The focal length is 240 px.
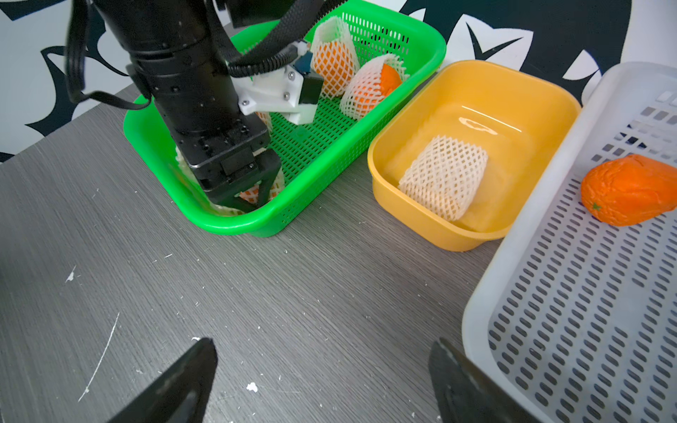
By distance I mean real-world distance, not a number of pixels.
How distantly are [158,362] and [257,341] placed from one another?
10.7 cm

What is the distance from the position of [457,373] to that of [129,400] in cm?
31.2

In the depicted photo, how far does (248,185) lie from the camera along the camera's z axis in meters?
0.207

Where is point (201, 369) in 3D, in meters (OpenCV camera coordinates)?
(-0.042, 0.049, 0.080)

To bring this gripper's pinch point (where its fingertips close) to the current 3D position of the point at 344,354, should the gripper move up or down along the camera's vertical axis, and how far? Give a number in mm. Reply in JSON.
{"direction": "down", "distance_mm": 80}

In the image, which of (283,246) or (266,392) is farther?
(283,246)

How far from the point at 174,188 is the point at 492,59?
1.659 ft

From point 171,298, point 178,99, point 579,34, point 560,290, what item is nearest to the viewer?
point 178,99

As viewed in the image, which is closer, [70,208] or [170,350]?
[170,350]

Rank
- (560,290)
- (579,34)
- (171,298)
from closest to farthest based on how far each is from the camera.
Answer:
(560,290) → (171,298) → (579,34)

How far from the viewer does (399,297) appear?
10.03 inches

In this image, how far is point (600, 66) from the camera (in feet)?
1.060

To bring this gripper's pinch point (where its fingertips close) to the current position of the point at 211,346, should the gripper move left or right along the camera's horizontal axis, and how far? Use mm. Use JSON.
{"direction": "left", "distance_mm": 43}

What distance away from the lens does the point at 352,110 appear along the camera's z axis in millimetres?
353

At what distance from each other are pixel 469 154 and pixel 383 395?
0.262m

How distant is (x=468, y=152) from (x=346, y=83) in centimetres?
20.5

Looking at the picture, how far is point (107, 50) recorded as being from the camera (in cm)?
50.9

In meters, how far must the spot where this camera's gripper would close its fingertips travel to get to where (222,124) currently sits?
0.164

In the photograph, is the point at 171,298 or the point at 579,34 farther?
the point at 579,34

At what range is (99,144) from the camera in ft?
1.414

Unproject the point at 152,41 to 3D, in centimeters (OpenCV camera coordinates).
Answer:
(-9.6, -8.9, 13.1)

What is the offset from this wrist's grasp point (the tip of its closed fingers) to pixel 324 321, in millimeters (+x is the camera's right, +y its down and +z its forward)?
(-3, 56, 156)

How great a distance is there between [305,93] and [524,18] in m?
0.370

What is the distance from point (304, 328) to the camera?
25.0 centimetres

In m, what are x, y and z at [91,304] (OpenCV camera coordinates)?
(-0.286, 0.104, 0.288)

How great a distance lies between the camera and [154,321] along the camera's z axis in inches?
10.61

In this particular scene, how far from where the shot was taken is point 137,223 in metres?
0.338
